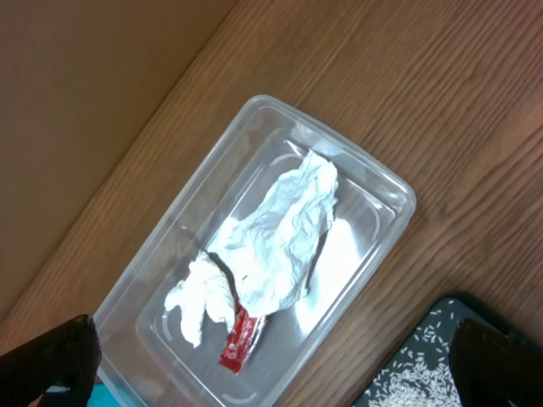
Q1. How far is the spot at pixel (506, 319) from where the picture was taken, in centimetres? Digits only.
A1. 34.8

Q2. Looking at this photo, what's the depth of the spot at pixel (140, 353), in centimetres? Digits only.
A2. 44.8

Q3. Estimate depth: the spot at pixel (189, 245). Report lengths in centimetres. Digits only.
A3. 44.9

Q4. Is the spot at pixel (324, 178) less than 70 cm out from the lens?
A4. yes

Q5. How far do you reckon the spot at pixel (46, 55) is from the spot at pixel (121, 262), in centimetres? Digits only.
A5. 26.4

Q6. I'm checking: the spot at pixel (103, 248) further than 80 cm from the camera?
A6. no

